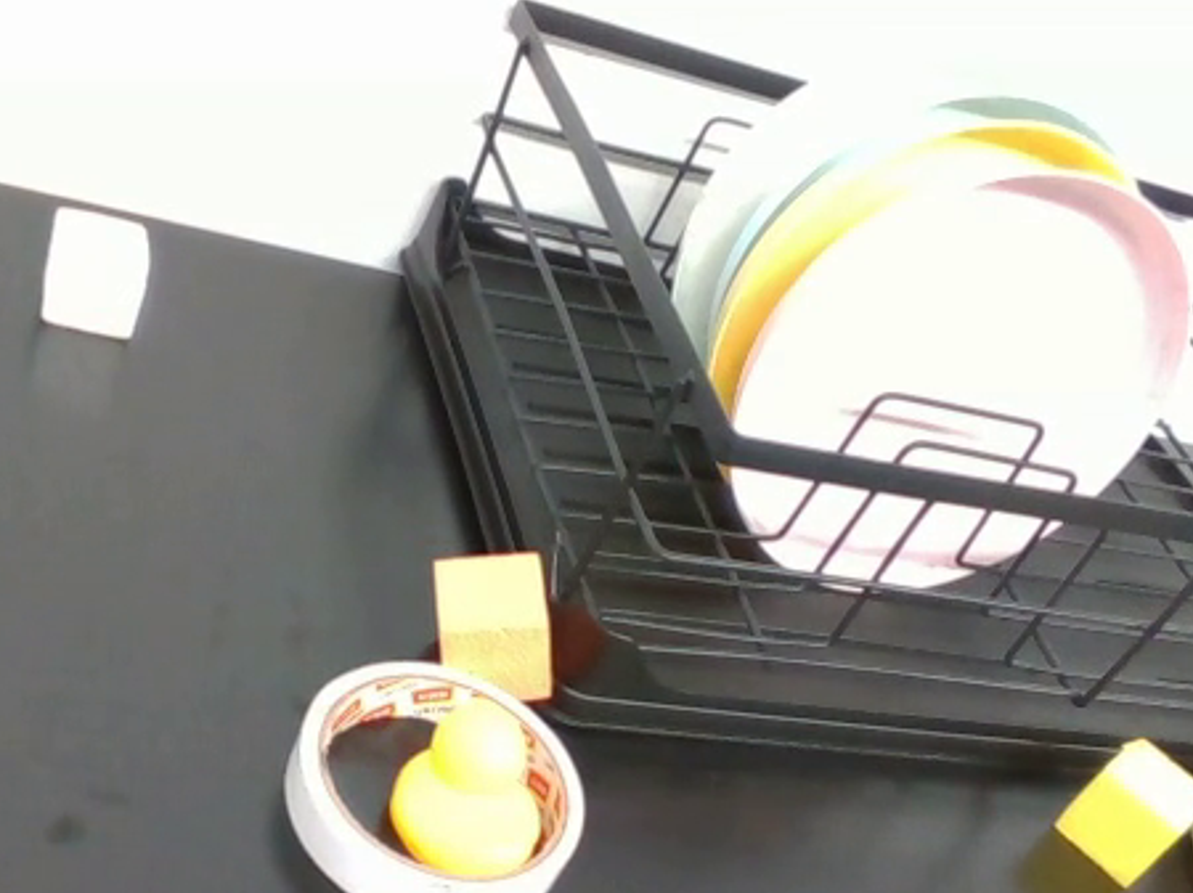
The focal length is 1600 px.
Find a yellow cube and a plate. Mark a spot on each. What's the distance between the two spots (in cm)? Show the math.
Yellow cube: at (1141, 804), depth ≈ 61.7 cm
Plate: at (987, 332), depth ≈ 67.0 cm
Difference in the image plane ≈ 19.6 cm
Depth difference = 67.0 - 61.7 = 5.3 cm
Straight-line distance = √(difference in the image plane² + depth difference²) = √(19.6² + 5.3²) = 20.3 cm
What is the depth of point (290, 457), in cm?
60.8
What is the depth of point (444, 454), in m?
0.648
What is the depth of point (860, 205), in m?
0.608
